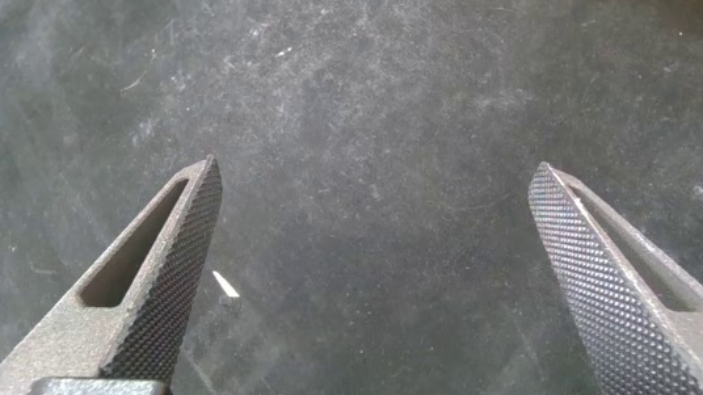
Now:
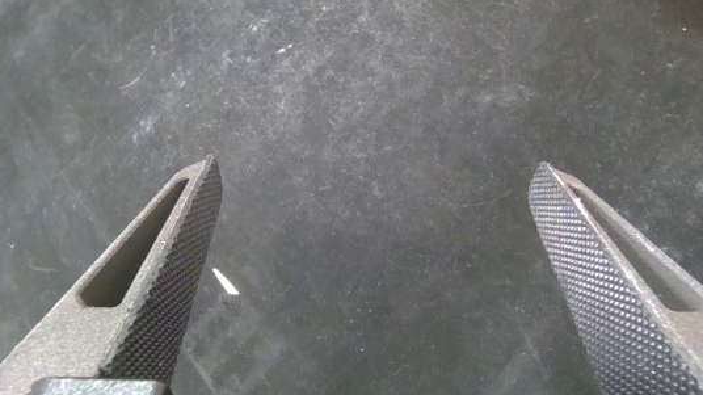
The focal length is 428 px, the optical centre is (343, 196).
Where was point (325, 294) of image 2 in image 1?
[325, 296]
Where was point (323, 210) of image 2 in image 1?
[322, 213]
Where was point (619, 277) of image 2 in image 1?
on the gripper
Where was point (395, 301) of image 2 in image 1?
[394, 303]
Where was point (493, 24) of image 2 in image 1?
[492, 28]
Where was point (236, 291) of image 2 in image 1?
[236, 294]
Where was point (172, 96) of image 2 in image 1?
[172, 99]
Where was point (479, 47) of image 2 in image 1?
[477, 51]
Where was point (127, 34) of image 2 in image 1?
[128, 38]
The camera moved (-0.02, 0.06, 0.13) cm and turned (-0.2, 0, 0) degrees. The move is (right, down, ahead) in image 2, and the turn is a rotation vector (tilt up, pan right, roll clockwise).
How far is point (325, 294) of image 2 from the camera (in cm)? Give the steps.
Same point in image 1: (325, 296)
Lens distortion: small
Without the rotation = (325, 296) rotated by (0.2, 0, 0) degrees = (325, 294)
Parallax in x = 325 - 325 = 0 px, too small to triangulate
Depth by eye ≈ 22.0 cm
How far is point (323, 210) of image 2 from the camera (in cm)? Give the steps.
Same point in image 1: (322, 213)
Lens distortion: small
Without the rotation = (322, 213) rotated by (0.2, 0, 0) degrees = (322, 212)
Parallax in y = 212 - 210 = 2 px, too small to triangulate
Depth by eye ≈ 23.2 cm
